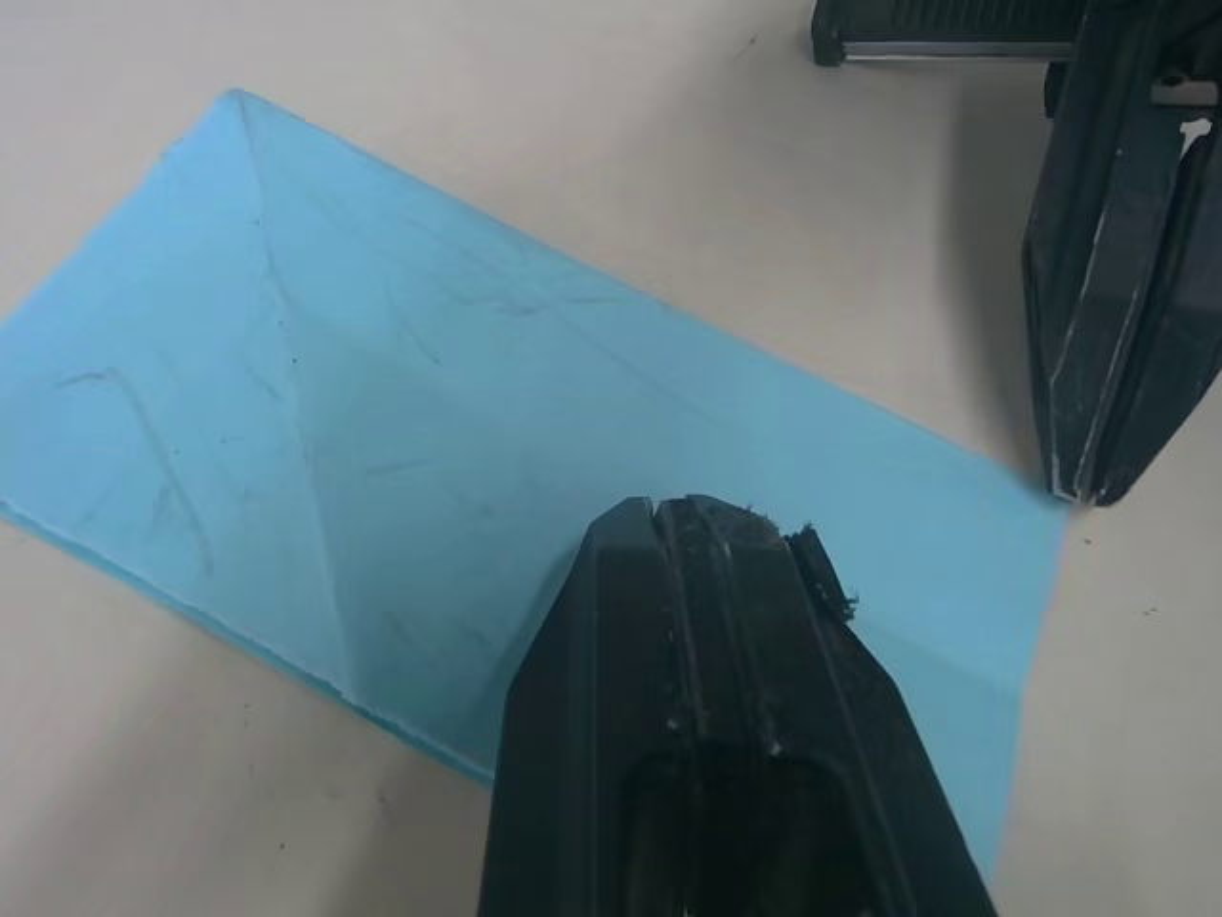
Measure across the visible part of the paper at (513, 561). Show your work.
Physical span ~ 7.2 cm
Edge pixels: (422, 746), (645, 296)
Span in the image = sqrt((645 - 422)**2 + (746 - 296)**2) = 502 px
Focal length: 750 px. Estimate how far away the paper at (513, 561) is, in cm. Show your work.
Depth = focal length * physical span / span in the image = 750 * 7.2 / 502 = 10.8 cm
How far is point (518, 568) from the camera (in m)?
0.096
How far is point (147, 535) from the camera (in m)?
0.093
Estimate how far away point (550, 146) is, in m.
0.130
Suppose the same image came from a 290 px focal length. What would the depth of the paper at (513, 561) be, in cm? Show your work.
Depth = focal length * physical span / span in the image = 290 * 7.2 / 502 = 4.2 cm
